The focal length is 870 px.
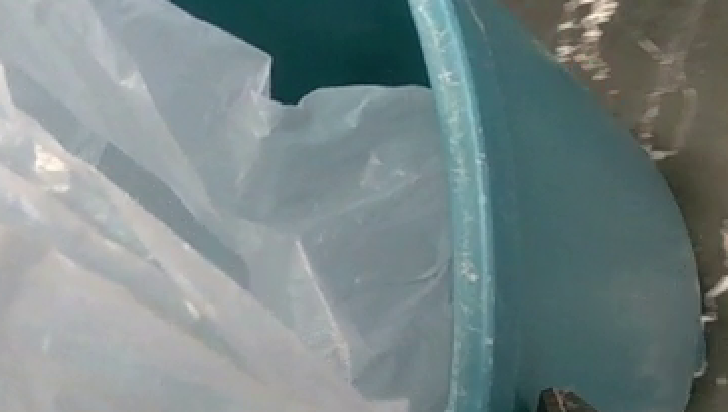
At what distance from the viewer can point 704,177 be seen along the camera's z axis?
36.1 centimetres

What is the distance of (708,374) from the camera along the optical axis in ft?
1.146

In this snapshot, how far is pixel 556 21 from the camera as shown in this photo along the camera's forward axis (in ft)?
1.331

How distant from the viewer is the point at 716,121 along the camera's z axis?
14.23 inches
